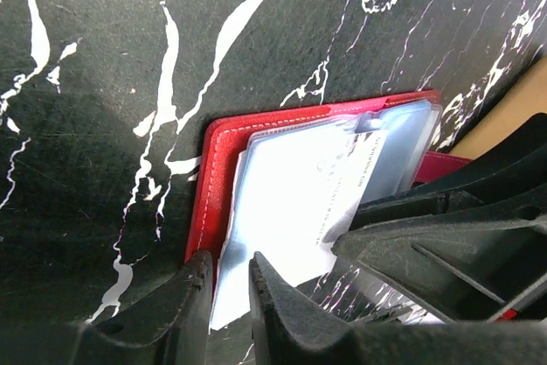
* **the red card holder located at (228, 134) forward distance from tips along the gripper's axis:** 1.2 centimeters
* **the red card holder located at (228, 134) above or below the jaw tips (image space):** above
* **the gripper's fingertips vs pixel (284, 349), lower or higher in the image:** higher
